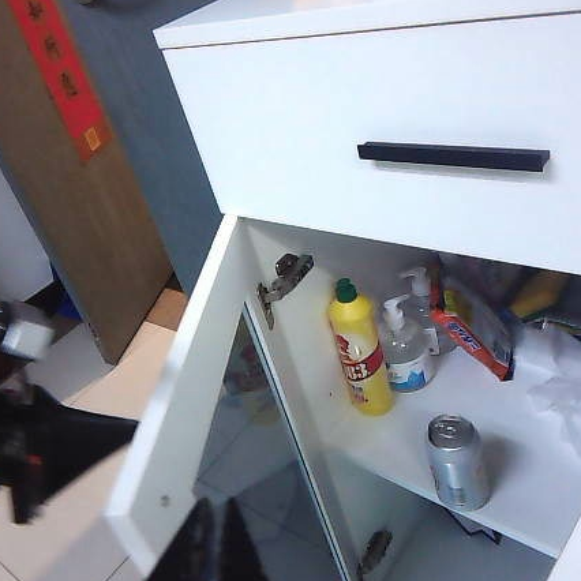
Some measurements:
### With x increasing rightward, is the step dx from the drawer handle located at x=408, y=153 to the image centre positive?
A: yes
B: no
B

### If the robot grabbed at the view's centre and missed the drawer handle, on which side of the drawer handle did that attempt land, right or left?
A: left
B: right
A

